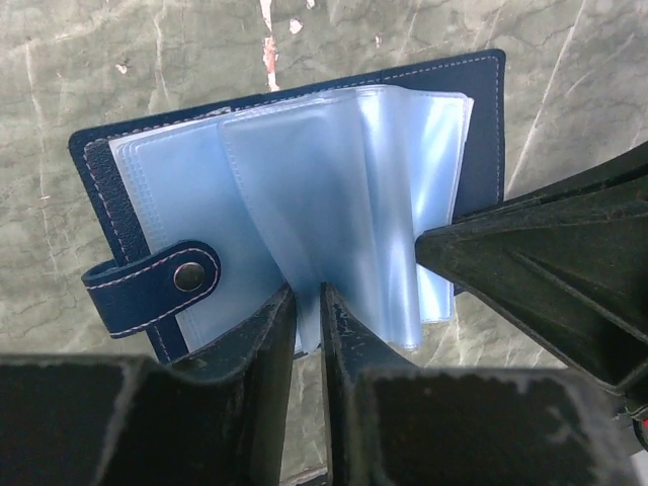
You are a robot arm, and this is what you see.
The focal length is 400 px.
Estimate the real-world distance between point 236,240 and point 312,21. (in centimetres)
About 7.5 cm
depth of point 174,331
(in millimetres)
About 95 mm
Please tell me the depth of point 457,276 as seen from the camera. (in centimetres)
About 14.7 cm
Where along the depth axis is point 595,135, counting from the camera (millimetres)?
About 196 mm
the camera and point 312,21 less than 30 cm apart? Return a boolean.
True
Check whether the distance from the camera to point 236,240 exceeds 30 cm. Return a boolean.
False
